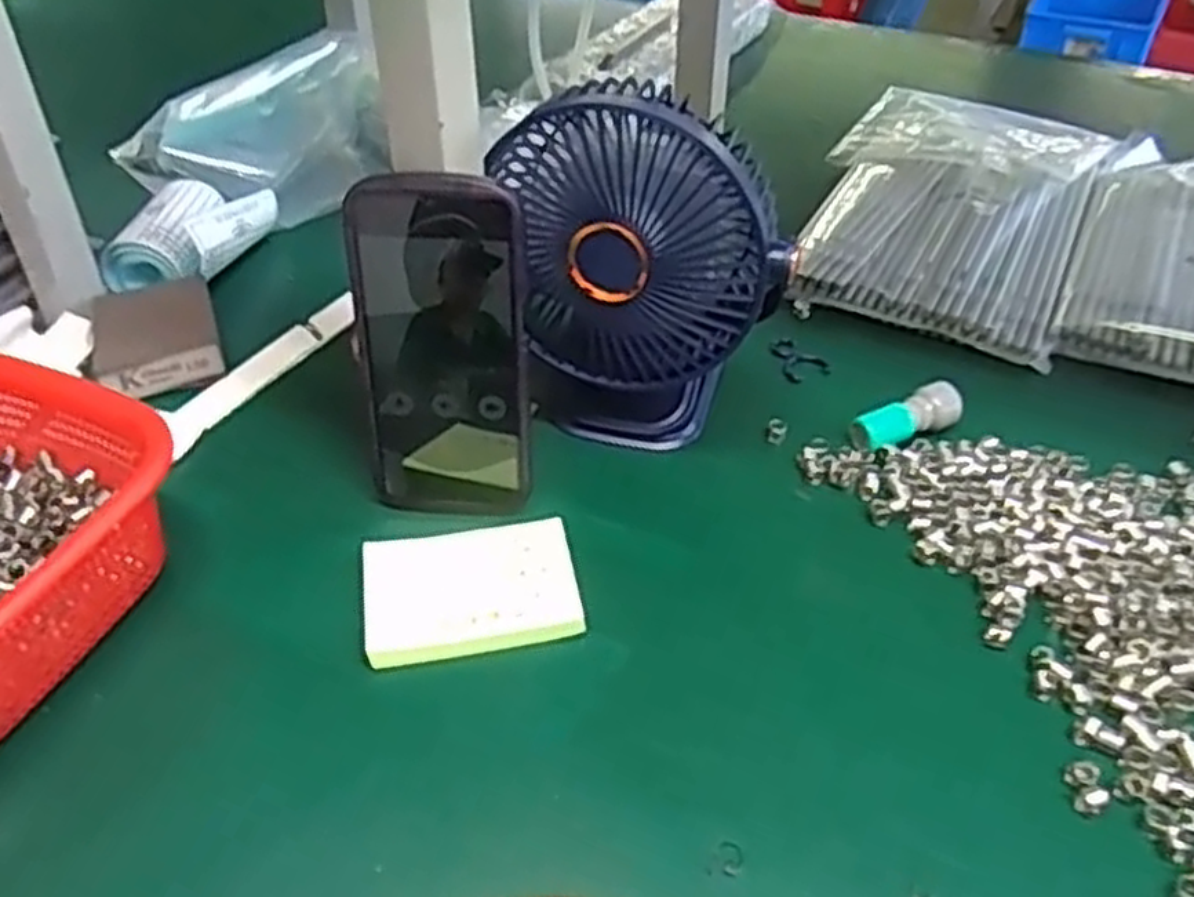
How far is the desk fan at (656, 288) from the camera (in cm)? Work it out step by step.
Edges: (633, 78), (633, 447)
Physical span: about 18.7 cm
Apparent span = 447 - 78 = 369 px
Focal length: about 1020 px
Distance = focal length * physical span / apparent span = 1020 * 18.7 / 369 = 51.7 cm
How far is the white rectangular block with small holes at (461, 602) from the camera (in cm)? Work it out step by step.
Edges: (363, 607), (576, 578)
Physical span: about 9.9 cm
Apparent span = sqrt((576 - 363)^2 + (607 - 578)^2) = 215 px
Distance = focal length * physical span / apparent span = 1020 * 9.9 / 215 = 47.0 cm
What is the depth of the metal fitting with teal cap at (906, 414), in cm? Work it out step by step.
Edges: (850, 436), (963, 398)
Physical span: about 6.5 cm
Apparent span = sqrt((963 - 850)^2 + (436 - 398)^2) = 119 px
Distance = focal length * physical span / apparent span = 1020 * 6.5 / 119 = 55.7 cm
